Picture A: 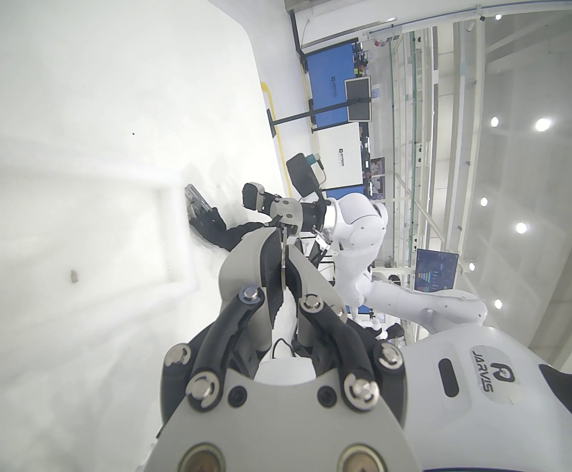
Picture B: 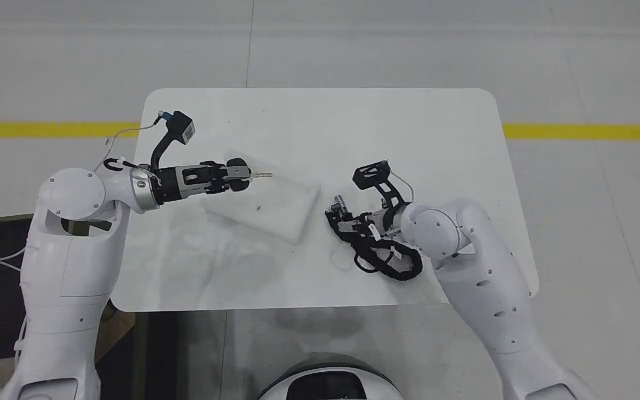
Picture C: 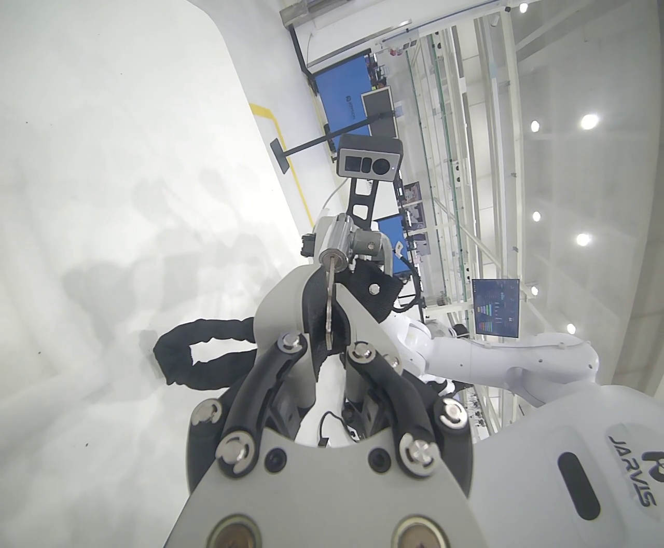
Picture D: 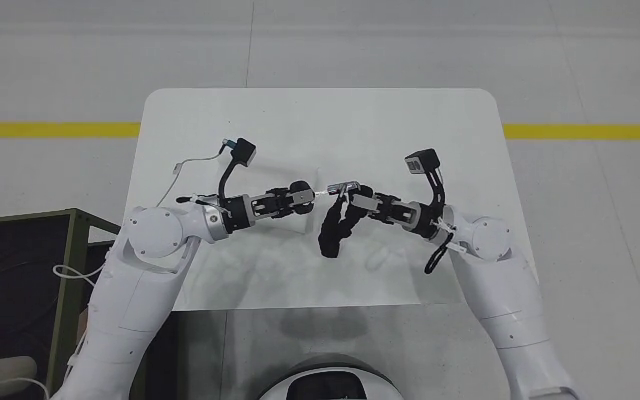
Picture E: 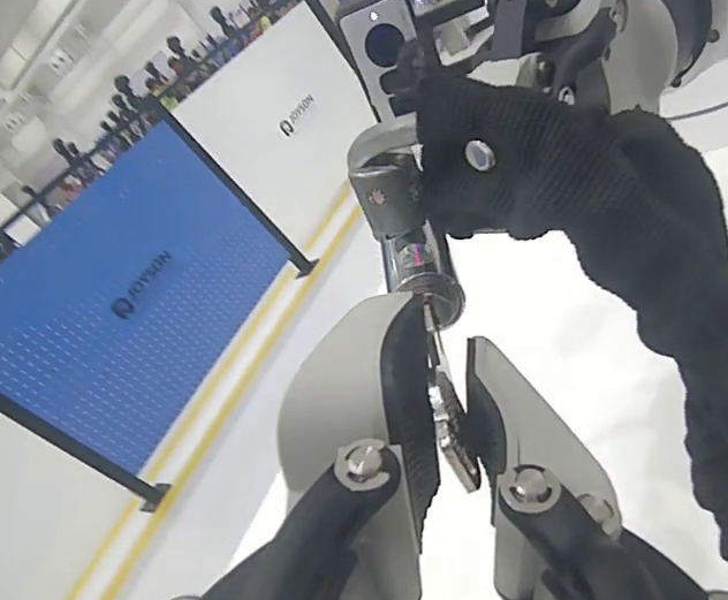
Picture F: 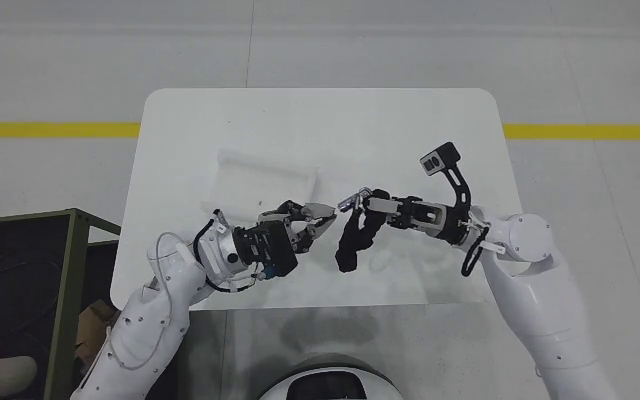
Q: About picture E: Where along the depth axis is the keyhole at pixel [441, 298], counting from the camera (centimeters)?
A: 14 cm
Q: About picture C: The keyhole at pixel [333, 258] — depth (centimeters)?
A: 16 cm
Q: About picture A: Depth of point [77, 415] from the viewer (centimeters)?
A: 18 cm
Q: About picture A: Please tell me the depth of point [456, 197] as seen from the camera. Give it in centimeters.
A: 413 cm
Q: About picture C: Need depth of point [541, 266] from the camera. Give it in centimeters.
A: 399 cm
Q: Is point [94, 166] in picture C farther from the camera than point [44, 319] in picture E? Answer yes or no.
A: no
